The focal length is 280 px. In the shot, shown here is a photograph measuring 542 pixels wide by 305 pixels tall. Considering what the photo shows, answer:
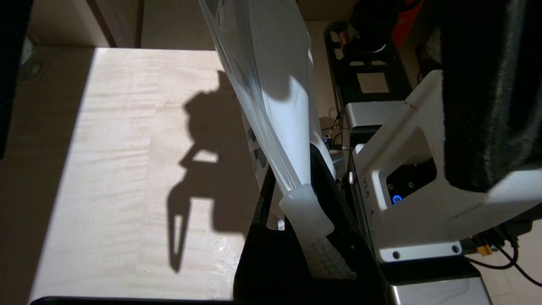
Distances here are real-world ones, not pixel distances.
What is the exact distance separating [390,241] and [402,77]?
1.134 feet

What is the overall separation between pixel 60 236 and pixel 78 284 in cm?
4.6

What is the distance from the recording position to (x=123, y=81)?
0.314 metres

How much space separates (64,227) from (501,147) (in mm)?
304

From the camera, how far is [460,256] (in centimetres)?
41.7

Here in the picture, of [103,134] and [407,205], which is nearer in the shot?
[103,134]

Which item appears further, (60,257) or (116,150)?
(116,150)

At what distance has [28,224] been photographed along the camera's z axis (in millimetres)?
240

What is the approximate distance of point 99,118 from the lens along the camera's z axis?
0.954 feet

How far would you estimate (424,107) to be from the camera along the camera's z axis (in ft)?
0.935

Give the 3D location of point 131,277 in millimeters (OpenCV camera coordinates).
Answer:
(-119, 103, 232)

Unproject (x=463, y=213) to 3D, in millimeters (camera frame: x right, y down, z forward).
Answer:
(170, 50, 243)

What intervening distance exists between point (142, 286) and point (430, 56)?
1585 mm

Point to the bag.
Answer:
[271, 85]

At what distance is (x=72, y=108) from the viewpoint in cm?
29.2

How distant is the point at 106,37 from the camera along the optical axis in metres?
0.322

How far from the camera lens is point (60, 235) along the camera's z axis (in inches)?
9.42

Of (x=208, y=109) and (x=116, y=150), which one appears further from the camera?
(x=208, y=109)
